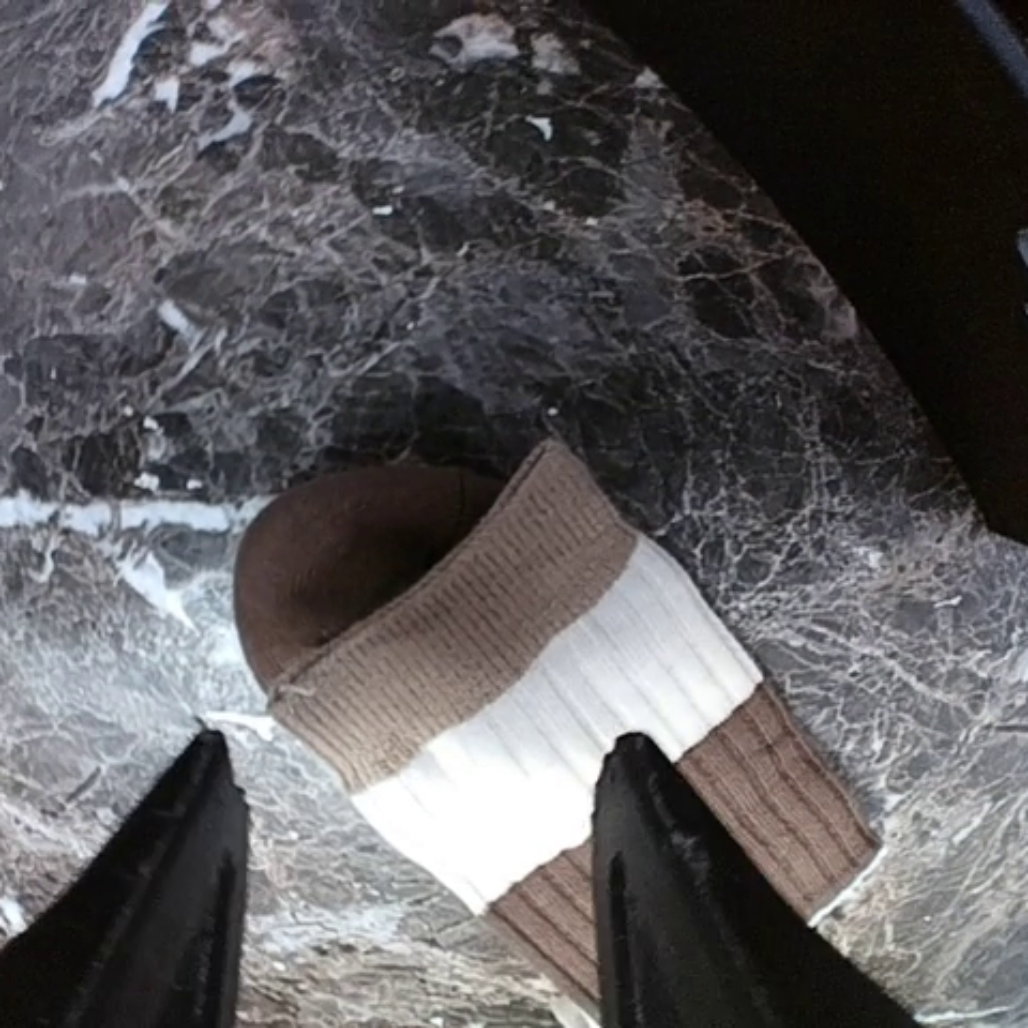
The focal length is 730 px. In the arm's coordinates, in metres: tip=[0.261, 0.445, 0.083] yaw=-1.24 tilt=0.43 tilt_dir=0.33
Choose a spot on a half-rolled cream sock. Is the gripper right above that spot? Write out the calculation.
Half-rolled cream sock: at (542, 632)
Where the gripper would land: (424, 647)
Offset right in the picture ≈ 0.021 m
Offset up in the picture ≈ 0.000 m
Picture right, in the arm's axes = (cos(yaw), sin(yaw)) = (cos(-1.24), sin(-1.24)) = (0.325, -0.946)
Picture up, in the arm's axes = (-sin(yaw), cos(yaw)) = (0.946, 0.325)
Move = offset right * picture right + offset up * picture up = 0.021 * (0.325, -0.946) + 0.000 * (0.946, 0.325) = (0.007, -0.020) m
Goal = tip + move = (0.261, 0.445) + (0.007, -0.020) = (0.268, 0.425) m
Length of the move = sqrt(0.007^2 + (-0.020)^2) = 0.021 m
Lined up (within 0.02 m)? 0.021 >= 0.02, so no
